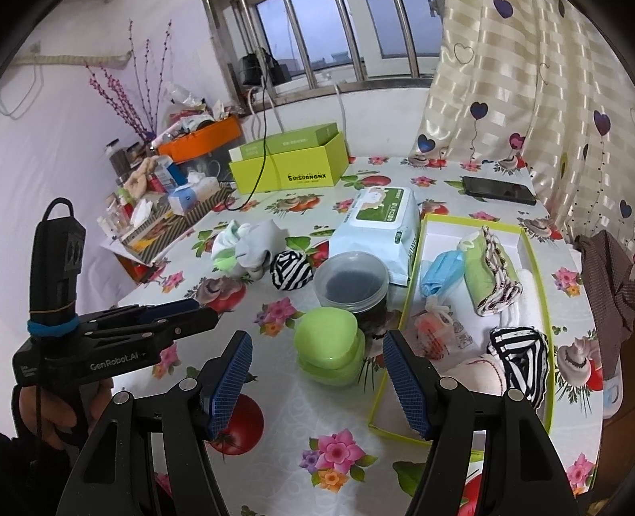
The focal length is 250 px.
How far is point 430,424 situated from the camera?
5.8cm

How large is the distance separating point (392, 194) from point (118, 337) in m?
0.33

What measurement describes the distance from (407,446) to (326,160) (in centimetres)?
50.5

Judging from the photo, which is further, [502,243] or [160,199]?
[160,199]

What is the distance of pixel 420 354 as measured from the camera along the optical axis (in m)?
0.19

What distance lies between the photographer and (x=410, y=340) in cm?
20.1

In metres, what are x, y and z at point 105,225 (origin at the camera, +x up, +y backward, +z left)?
(0.157, -0.765, 0.913)

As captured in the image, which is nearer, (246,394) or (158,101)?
(246,394)

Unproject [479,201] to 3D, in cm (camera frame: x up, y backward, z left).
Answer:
(11.1, -38.3, -30.4)

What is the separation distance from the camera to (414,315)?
222 millimetres

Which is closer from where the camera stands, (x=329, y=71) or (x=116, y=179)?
(x=329, y=71)

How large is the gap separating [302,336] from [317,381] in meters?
0.06

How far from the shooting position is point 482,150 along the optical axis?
454mm

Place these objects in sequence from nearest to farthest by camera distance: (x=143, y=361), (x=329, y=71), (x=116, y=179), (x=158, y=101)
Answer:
(x=143, y=361), (x=329, y=71), (x=158, y=101), (x=116, y=179)

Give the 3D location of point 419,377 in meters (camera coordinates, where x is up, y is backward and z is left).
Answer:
(-0.043, -0.077, -0.037)

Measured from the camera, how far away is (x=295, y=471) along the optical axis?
14.6 cm

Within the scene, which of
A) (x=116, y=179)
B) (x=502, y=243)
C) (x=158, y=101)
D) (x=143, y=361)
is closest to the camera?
(x=143, y=361)

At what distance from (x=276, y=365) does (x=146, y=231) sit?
26.97 inches

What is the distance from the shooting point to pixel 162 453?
0.524 ft

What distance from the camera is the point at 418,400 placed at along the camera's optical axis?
69mm

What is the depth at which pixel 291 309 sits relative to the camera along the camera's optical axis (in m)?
0.29

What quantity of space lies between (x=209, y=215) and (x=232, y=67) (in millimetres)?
537

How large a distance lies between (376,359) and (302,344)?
0.269 feet
